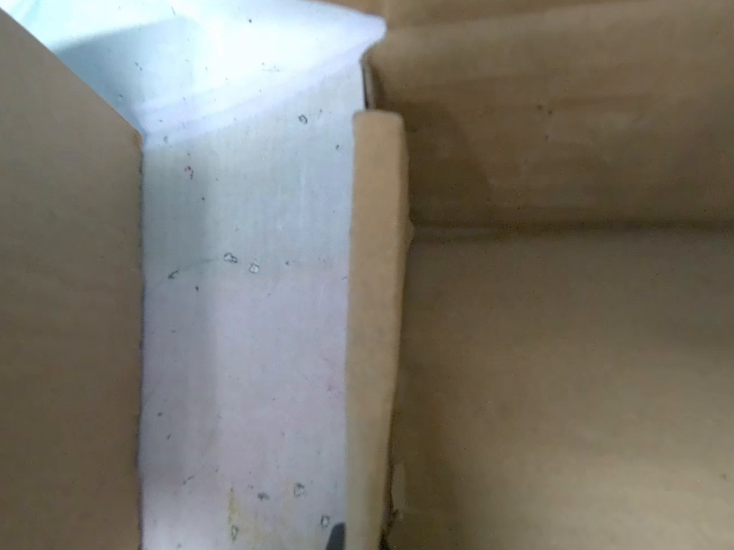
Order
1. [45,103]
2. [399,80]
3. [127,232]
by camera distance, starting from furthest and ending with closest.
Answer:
1. [127,232]
2. [45,103]
3. [399,80]

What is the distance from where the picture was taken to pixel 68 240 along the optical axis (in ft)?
0.324

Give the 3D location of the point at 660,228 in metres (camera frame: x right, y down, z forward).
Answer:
(0.076, -0.011, 0.104)

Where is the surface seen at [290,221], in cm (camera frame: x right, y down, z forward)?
(-2.5, -1.5, 12.3)

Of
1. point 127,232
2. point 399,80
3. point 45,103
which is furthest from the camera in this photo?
point 127,232

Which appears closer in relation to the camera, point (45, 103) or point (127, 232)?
point (45, 103)

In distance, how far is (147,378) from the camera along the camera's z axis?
0.120 meters

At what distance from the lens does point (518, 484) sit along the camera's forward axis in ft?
0.312

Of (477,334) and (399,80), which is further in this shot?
(477,334)

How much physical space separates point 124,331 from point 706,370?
162 mm

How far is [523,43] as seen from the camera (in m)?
0.071

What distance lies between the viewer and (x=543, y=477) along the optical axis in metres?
0.095

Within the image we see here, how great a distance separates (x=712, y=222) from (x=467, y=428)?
3.11 inches

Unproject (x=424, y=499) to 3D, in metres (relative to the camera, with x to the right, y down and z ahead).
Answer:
(0.015, 0.056, 0.096)

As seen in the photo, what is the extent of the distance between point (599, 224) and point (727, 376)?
4.6 cm

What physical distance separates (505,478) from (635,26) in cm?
9.1

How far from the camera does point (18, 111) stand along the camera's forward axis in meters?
0.091

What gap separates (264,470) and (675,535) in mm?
107

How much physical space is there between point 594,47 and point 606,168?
0.030 metres

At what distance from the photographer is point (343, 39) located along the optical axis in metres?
0.135

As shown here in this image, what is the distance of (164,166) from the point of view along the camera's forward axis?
0.447ft

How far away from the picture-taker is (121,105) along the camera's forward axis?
0.146 m

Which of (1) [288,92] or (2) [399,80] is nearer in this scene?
(2) [399,80]
